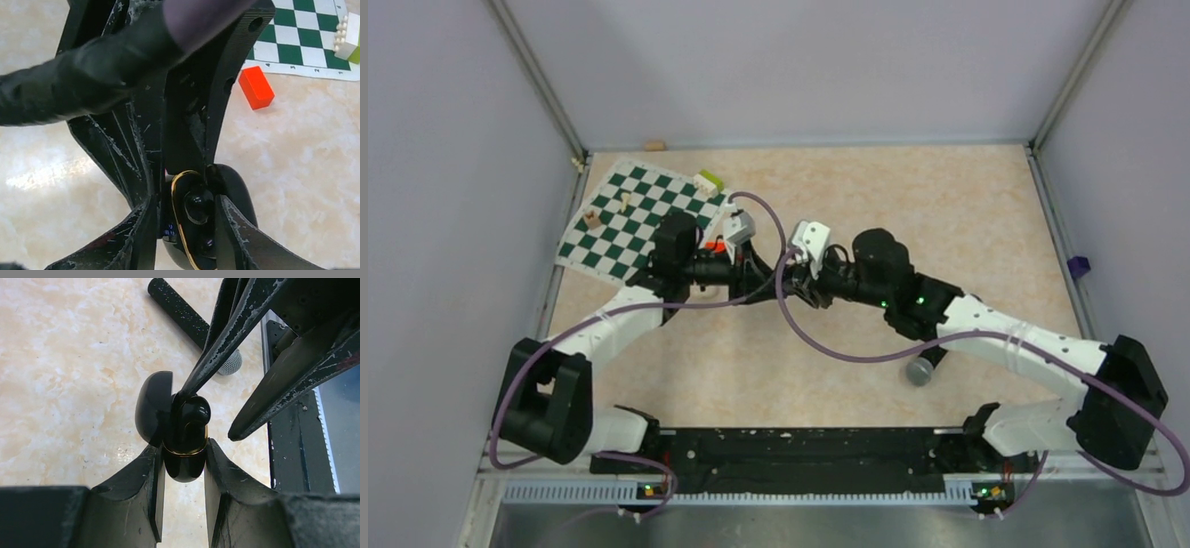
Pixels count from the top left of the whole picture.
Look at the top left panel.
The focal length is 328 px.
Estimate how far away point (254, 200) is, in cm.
38.5
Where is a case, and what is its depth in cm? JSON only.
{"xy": [188, 257], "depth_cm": 15.8}
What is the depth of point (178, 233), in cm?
15.8
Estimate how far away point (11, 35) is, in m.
0.430
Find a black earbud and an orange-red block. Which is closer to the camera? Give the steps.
Black earbud: pixel (198, 205), depth ≈ 15.5 cm
Orange-red block: pixel (257, 86), depth ≈ 42.1 cm
Comparison: 15.5 < 42.1
Closer to the camera: black earbud
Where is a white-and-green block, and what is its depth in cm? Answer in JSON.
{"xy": [353, 39], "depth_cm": 47.0}
